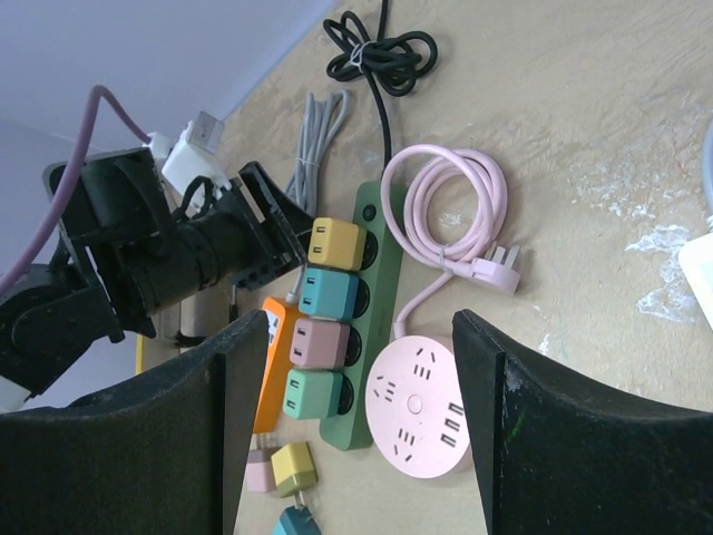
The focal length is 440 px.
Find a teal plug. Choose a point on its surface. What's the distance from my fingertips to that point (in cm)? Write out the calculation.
Where the fingertips would meet: at (360, 319), depth ~ 15.0 cm
Teal plug: at (313, 390), depth ~ 37.6 cm
Forward = object depth - fingertip depth = 37.6 - 15.0 = 22.6 cm
Right of the fingertips ~ -4.2 cm
Down from the fingertips ~ 8.5 cm
Total distance = sqrt(forward**2 + right**2 + down**2) = sqrt(22.6**2 + (-4.2)**2 + 8.5**2) = 24.5 cm
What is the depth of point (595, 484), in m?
0.06
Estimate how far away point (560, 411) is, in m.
0.07
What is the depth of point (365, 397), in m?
0.38
